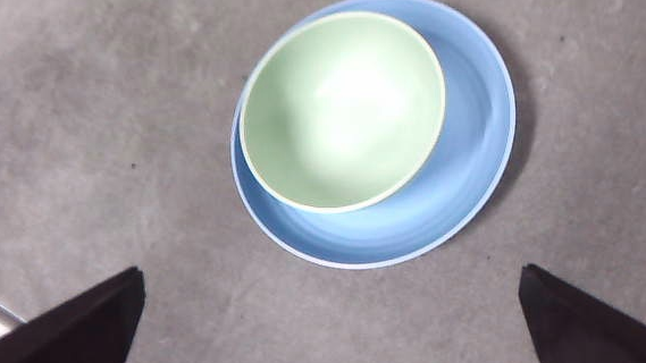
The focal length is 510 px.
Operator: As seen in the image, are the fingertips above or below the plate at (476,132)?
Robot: Below.
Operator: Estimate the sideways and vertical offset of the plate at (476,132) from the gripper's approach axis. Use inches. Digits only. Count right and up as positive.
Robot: [3.8, -1.4]
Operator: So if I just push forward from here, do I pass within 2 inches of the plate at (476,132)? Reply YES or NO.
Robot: NO.
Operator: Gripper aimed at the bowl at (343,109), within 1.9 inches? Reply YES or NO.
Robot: YES.
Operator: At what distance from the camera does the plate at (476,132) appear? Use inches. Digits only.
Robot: 13.7
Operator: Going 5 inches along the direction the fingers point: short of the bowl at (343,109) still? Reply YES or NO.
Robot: YES.
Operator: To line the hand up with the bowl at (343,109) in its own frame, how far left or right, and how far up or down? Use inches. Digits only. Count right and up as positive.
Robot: [0.3, -1.1]
